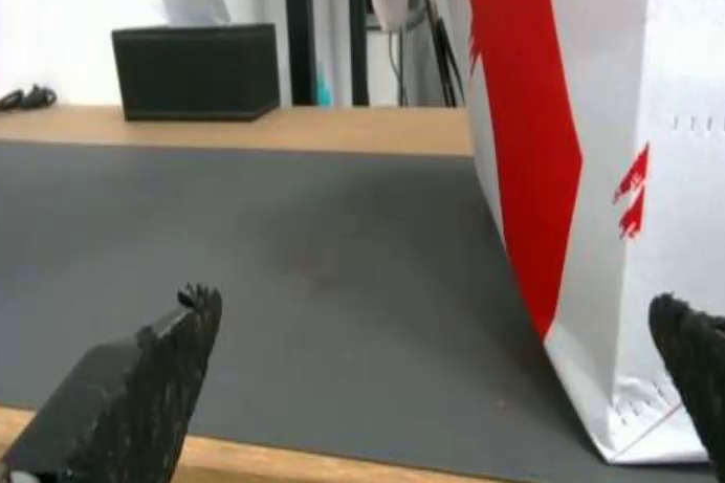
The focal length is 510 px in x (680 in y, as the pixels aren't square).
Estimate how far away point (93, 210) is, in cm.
44.4
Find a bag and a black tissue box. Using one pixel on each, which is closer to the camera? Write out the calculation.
Bag: at (680, 90), depth ≈ 16.5 cm
Black tissue box: at (180, 72), depth ≈ 71.4 cm
Comparison: 16.5 < 71.4
Answer: bag
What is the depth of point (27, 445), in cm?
7.5
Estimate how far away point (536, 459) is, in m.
0.21
